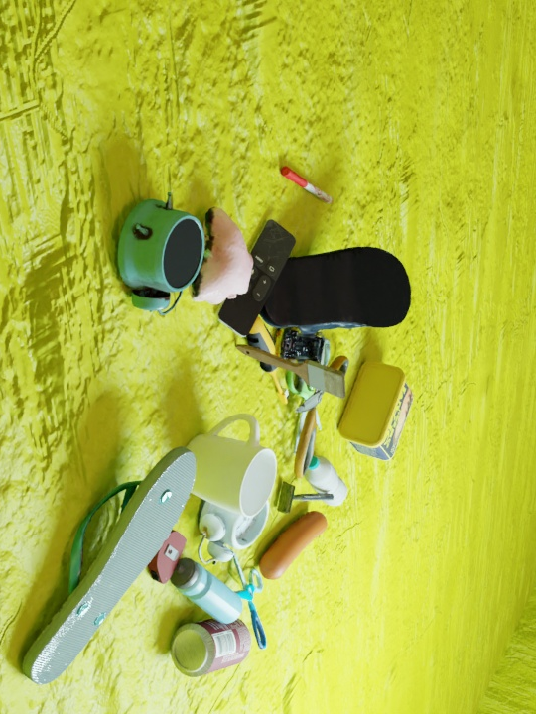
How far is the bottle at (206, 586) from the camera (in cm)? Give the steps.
Edge pixels: (176, 566), (239, 616)
Actual span across the line of sight ≈ 9.8 cm
Apparent span = √((239 - 176)² + (616 - 566)²) = 80 px
Focal length ≈ 910 px
Distance = focal length × actual span / apparent span = 910 × 9.8 / 80 = 111.5 cm
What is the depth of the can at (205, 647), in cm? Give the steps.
Edge pixels: (170, 647), (250, 647)
Actual span across the line of sight ≈ 10.0 cm
Apparent span = 250 - 170 = 80 px
Distance = focal length × actual span / apparent span = 910 × 10.0 / 80 = 113.8 cm
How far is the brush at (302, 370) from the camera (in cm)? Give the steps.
Edge pixels: (236, 348), (345, 381)
Actual span across the line of sight ≈ 13.3 cm
Apparent span = √((345 - 236)² + (381 - 348)²) = 114 px
Distance = focal length × actual span / apparent span = 910 × 13.3 / 114 = 106.2 cm
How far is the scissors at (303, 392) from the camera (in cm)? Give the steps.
Edge pixels: (296, 330), (296, 453)
Actual span across the line of sight ≈ 17.5 cm
Apparent span = 453 - 330 = 123 px
Distance = focal length × actual span / apparent span = 910 × 17.5 / 123 = 129.5 cm
